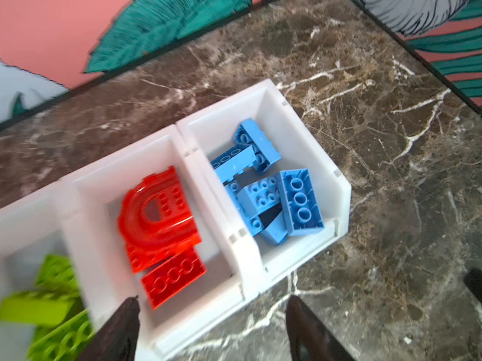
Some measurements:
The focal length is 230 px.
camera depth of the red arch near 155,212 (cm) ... 25.5
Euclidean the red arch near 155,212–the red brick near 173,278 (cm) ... 6.9
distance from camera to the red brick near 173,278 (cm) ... 23.7
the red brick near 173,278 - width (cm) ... 3.2
